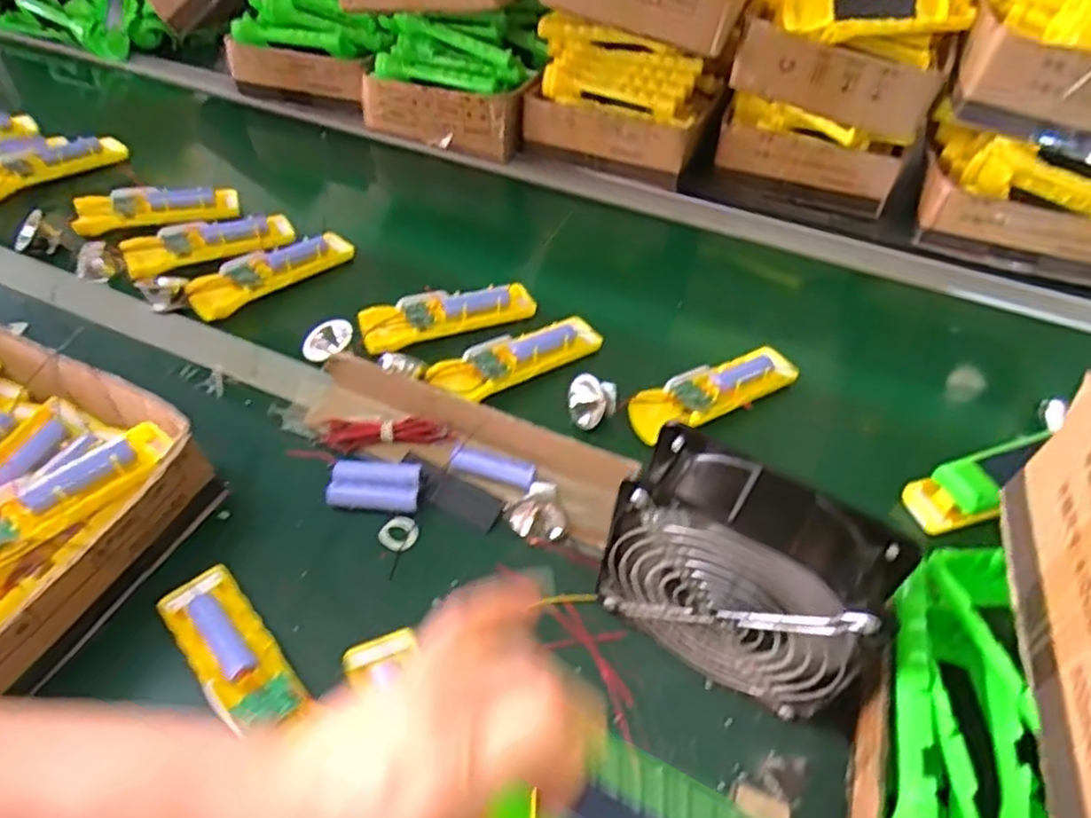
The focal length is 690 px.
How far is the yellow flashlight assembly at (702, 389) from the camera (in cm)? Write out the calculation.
Edges: (630, 425), (788, 358)
Physical span ≈ 14.9 cm
Span in pixels = sqrt((788 - 630)^2 + (425 - 358)^2) = 172 px
Depth = focal length * physical span / span in pixels = 690 * 14.9 / 172 = 59.8 cm
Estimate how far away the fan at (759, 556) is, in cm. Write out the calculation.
Edges: (614, 507), (875, 643)
Physical span ≈ 17.3 cm
Span in pixels = sqrt((875 - 614)^2 + (643 - 507)^2) = 294 px
Depth = focal length * physical span / span in pixels = 690 * 17.3 / 294 = 40.6 cm
